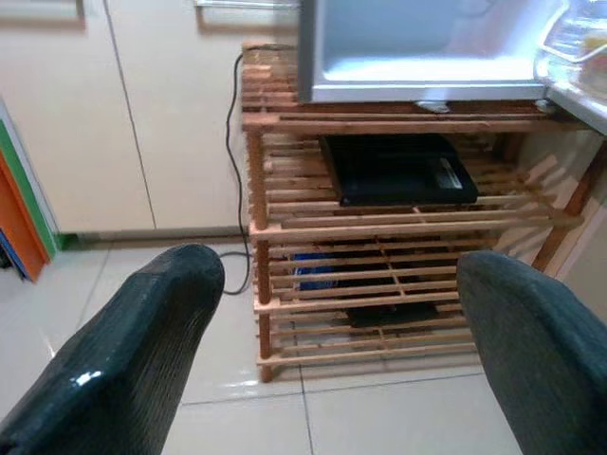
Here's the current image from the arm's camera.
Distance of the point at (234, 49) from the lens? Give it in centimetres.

approx. 86.2 cm

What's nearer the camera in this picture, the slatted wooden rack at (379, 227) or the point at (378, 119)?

the point at (378, 119)

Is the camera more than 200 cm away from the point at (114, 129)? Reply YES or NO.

NO

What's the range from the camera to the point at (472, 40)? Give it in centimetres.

approx. 68.0 cm

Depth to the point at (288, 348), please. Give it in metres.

approx. 0.865 m

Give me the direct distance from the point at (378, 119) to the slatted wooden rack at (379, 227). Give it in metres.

approx. 0.179 m

